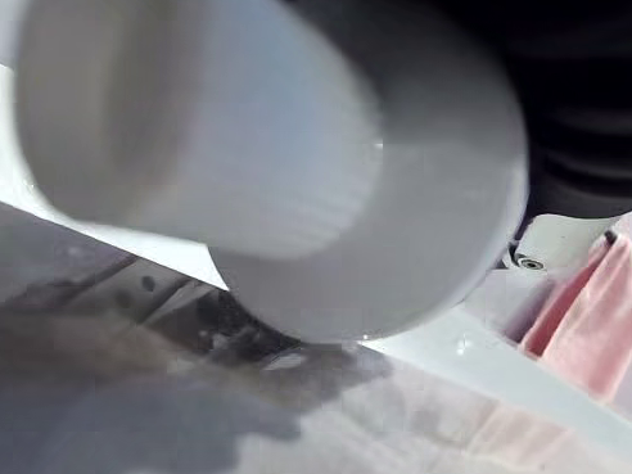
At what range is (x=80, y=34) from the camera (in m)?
0.057

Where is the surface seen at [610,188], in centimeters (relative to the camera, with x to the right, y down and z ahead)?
(5.9, -1.0, 7.4)

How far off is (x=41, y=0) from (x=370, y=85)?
48 mm

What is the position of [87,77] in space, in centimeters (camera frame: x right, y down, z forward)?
(-3.0, -2.1, 5.7)

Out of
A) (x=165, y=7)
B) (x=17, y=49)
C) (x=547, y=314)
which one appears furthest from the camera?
(x=547, y=314)

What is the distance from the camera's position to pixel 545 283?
59.0cm

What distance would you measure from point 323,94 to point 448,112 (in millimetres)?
17

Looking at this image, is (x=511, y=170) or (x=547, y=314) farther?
(x=547, y=314)

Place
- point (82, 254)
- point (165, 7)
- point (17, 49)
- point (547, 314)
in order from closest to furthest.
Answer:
1. point (165, 7)
2. point (17, 49)
3. point (82, 254)
4. point (547, 314)

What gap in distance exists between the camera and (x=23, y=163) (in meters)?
0.047

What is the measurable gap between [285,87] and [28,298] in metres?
0.142

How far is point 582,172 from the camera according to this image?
6.7 centimetres

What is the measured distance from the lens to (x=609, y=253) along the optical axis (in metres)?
0.610

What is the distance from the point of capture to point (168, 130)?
0.124 feet

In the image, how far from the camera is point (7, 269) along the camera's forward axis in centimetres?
15.1

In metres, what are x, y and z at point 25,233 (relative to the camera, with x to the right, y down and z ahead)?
(-0.104, -0.001, 0.150)

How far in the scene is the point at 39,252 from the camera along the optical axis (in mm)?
148

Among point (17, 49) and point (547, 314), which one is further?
point (547, 314)

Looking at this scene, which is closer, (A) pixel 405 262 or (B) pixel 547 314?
(A) pixel 405 262

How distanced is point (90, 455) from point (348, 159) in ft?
0.311

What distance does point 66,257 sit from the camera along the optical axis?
15.2 cm

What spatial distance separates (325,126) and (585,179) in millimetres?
53

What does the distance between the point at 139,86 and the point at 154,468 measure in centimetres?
9.6
